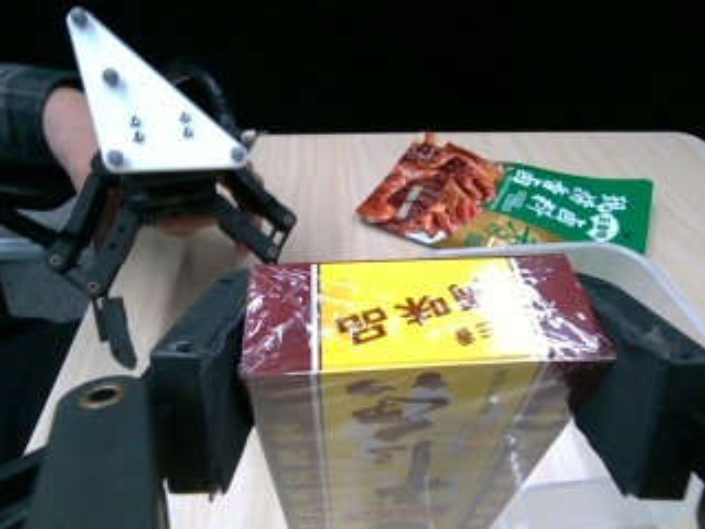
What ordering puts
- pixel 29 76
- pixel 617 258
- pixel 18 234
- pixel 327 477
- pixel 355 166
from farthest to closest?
pixel 18 234, pixel 355 166, pixel 29 76, pixel 617 258, pixel 327 477

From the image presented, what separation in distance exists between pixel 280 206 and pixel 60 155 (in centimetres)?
14.4

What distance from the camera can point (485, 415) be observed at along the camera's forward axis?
0.08 meters

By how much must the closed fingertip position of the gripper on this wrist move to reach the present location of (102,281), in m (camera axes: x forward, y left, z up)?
(0.137, 0.140, -0.002)

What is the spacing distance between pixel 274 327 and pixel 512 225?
0.35 metres

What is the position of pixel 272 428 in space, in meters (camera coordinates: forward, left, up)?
(0.081, 0.014, -0.028)

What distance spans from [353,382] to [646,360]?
43mm

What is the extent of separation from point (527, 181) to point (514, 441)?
0.39m

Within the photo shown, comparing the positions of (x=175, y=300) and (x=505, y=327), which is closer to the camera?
(x=505, y=327)

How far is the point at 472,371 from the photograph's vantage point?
7.3cm

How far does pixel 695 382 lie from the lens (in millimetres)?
64

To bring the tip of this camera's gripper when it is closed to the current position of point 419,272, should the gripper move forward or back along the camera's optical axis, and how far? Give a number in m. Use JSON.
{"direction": "back", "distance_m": 0.029}

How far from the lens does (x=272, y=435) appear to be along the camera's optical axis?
83 mm

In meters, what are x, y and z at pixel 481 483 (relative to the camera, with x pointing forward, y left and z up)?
(0.107, -0.029, -0.050)

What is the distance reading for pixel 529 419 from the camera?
8.5 cm

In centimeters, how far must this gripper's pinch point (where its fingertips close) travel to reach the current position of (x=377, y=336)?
3.9

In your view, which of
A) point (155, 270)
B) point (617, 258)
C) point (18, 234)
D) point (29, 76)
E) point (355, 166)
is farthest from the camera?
point (18, 234)

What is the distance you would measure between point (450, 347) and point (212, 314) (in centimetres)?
3.8

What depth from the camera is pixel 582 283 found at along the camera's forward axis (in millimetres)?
87

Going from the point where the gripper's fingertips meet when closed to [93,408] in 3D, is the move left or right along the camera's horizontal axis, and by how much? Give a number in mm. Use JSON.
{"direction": "left", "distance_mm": 44}

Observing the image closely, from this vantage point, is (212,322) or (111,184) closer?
(212,322)

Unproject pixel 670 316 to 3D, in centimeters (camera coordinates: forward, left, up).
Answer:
(23.5, -15.9, -2.6)

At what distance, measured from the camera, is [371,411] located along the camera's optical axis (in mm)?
79

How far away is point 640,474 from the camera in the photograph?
70 mm

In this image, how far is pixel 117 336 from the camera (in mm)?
246
